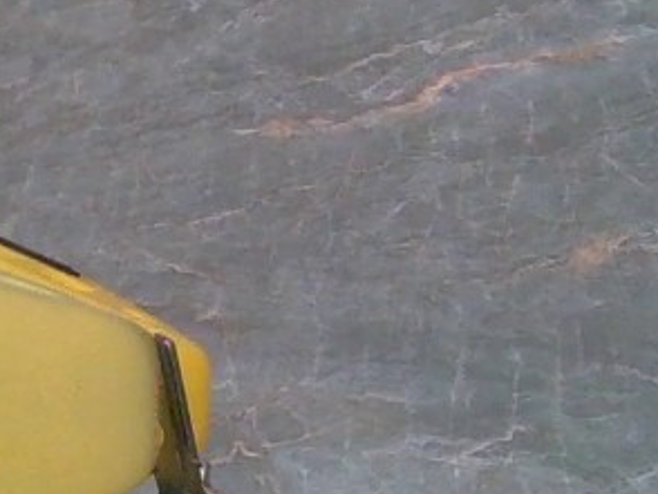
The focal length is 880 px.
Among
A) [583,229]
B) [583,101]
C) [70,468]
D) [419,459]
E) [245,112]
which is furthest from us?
[245,112]

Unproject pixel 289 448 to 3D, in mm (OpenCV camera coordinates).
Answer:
(-15, 77, 334)

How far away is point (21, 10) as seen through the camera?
23.08 inches

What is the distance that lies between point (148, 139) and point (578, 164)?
0.728 feet

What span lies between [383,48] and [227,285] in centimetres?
14.1

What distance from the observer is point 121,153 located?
0.46 meters

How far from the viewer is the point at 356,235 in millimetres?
376

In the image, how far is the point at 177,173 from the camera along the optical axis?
438mm

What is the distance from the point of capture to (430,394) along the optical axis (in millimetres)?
325

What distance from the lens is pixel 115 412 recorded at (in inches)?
3.02

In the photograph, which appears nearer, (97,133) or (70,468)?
(70,468)

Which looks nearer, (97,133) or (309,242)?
(309,242)

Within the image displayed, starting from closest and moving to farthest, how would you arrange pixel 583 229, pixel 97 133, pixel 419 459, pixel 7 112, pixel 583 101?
pixel 419 459
pixel 583 229
pixel 583 101
pixel 97 133
pixel 7 112

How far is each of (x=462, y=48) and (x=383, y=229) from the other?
0.328 feet

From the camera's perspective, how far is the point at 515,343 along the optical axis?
1.063 ft

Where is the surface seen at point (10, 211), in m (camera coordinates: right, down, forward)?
(-0.178, -0.020, 0.473)

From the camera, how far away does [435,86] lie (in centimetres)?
40.5

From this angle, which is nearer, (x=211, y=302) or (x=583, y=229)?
(x=583, y=229)

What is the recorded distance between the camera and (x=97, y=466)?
0.246 feet

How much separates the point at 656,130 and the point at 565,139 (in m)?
0.03

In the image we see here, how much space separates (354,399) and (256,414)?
0.136ft

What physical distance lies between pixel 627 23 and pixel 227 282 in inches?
7.99

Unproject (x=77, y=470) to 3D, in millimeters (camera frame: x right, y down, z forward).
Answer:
(-22, 19, 73)
